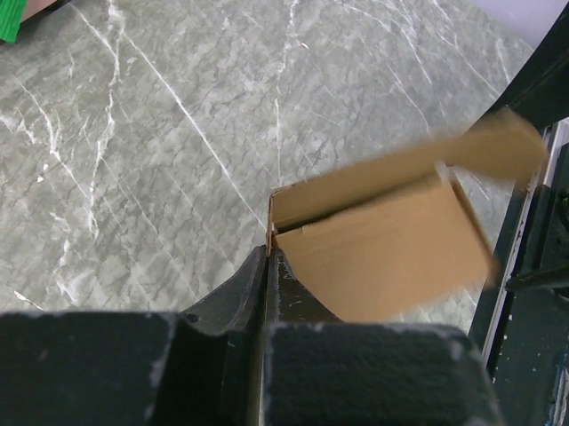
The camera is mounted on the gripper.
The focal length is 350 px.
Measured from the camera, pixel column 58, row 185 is 0.257 metres away.
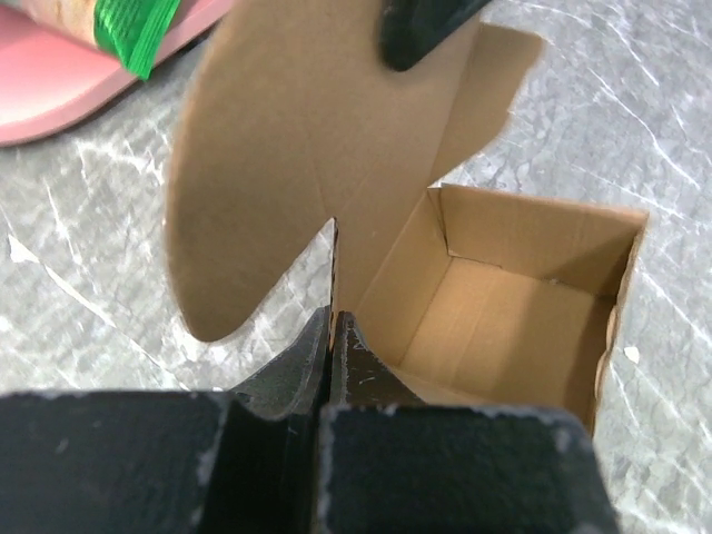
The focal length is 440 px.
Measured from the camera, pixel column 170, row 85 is 0.339 metres away.
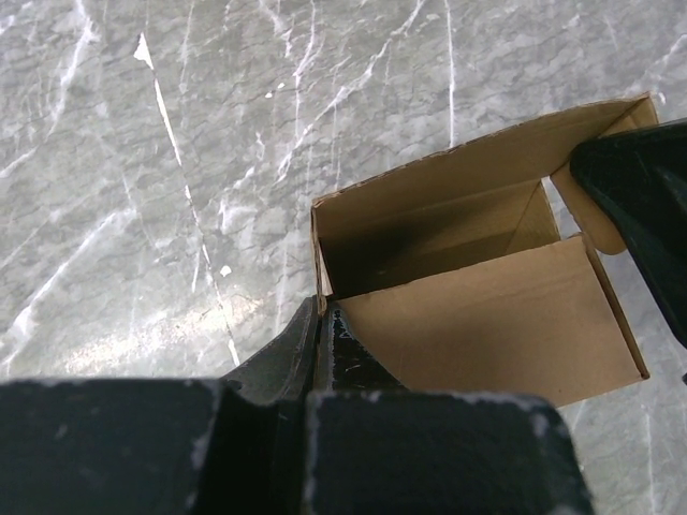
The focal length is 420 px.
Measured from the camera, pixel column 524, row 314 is 0.162 metres away.
